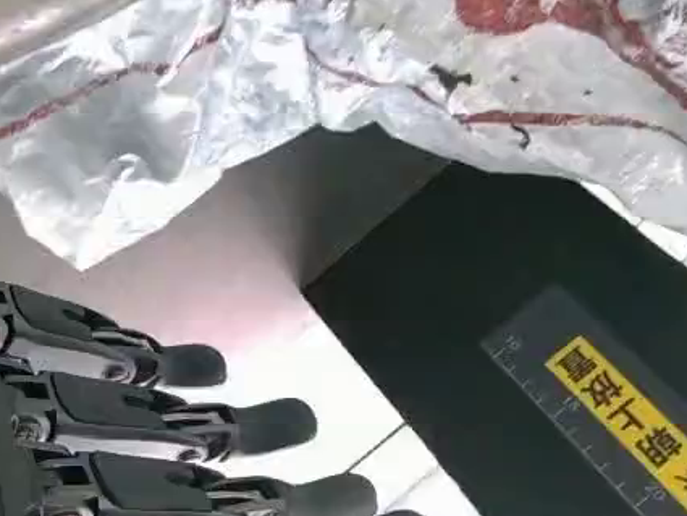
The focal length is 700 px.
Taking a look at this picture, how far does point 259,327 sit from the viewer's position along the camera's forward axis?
39.4 cm

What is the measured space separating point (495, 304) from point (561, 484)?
0.294 feet

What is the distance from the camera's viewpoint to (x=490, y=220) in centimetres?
37.6

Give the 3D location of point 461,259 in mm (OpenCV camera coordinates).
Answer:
(61, 1, 372)

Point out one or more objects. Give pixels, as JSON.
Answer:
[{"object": "parcel", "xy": [632, 60]}]

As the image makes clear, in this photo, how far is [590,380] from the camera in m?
0.329

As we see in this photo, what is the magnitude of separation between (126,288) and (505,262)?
18.8 centimetres

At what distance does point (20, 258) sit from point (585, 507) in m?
0.256

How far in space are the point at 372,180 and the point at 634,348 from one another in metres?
0.147

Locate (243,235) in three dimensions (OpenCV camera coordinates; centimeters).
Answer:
(-4.8, -1.1, 32.9)

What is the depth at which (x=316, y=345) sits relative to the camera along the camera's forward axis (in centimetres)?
45.3

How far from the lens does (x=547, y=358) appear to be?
33.9 cm

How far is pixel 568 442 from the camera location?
321 millimetres

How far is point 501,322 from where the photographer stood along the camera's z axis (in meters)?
0.352

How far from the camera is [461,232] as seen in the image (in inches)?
14.89
